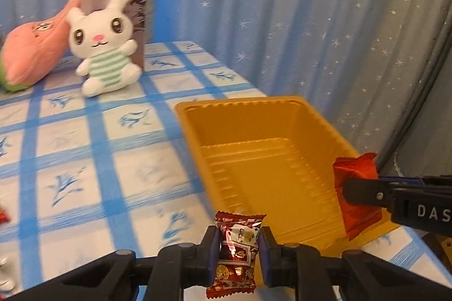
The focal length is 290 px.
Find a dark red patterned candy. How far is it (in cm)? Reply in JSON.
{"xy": [235, 258], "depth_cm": 13.7}
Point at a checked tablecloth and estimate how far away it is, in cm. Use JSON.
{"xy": [76, 151], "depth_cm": 36.9}
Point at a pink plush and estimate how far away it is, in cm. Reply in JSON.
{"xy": [34, 52], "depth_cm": 42.1}
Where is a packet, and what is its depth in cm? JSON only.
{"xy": [356, 171], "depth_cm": 20.3}
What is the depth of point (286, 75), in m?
0.956
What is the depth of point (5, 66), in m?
0.396
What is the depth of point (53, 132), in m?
0.385
